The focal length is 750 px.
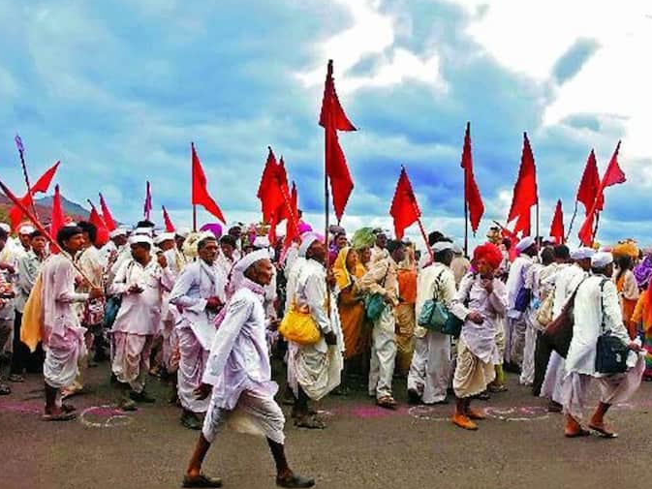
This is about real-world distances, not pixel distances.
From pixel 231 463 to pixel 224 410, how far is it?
94 centimetres

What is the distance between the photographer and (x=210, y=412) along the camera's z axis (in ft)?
18.3

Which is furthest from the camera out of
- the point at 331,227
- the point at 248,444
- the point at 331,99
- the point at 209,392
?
the point at 331,227

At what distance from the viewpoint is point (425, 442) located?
7.09 metres

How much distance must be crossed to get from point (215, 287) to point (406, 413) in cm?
256

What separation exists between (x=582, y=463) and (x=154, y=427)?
13.3ft

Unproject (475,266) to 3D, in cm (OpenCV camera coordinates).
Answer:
(157, 24, 791)

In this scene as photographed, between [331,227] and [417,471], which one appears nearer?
[417,471]

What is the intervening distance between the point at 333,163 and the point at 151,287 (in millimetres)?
2515

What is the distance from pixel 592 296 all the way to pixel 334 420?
2.91 m

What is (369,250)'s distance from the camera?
965 cm

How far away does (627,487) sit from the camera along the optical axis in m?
5.77

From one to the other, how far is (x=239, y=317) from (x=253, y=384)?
511 mm

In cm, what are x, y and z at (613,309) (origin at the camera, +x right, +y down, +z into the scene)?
(272, 61, 707)

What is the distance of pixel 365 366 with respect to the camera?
10.1 meters

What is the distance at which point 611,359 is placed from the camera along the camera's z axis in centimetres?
693

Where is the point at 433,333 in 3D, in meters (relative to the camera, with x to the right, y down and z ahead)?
(1.25, 1.04, 8.73)

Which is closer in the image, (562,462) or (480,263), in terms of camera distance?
(562,462)

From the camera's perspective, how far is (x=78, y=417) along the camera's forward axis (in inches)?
311

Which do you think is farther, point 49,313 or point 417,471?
point 49,313

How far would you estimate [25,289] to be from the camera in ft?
33.2

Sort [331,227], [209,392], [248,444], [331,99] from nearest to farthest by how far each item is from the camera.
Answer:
[209,392] → [248,444] → [331,99] → [331,227]

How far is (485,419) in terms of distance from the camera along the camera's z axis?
8.02 meters
